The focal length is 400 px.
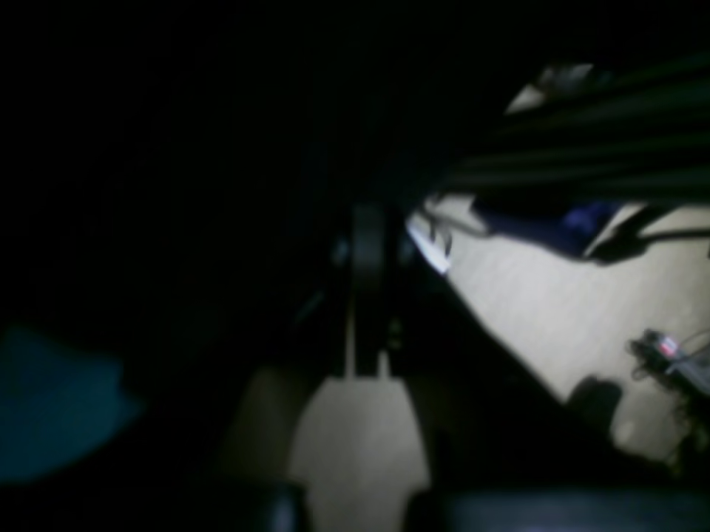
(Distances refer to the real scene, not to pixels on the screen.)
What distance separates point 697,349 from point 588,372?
20.19 inches

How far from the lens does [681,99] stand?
0.202 meters

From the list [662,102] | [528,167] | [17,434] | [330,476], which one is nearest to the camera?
[17,434]

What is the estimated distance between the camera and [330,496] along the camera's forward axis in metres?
1.067

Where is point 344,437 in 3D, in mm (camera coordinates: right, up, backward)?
(-27, -450, -1048)

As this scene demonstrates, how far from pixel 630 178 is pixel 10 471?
0.327m

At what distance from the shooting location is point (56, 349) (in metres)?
0.145

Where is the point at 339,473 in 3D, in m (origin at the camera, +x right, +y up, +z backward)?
(-0.041, -0.551, -1.062)

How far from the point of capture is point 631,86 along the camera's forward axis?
23.2 centimetres

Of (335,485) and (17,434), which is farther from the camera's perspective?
(335,485)

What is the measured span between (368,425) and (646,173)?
0.977 meters

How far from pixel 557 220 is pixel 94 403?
318mm

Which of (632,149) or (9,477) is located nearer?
(9,477)

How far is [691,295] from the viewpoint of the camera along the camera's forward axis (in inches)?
53.31

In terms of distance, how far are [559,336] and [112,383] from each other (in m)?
1.301

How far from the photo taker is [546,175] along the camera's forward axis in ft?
0.934

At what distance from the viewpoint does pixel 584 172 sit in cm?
25.7

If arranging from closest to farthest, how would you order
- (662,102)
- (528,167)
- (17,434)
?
(17,434)
(662,102)
(528,167)

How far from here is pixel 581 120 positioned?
253 millimetres

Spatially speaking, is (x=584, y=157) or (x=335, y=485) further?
(x=335, y=485)

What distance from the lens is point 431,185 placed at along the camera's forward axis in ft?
0.590

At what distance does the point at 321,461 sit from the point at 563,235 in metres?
0.932

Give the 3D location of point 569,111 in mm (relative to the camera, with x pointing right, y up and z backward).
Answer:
(144, 104, -266)
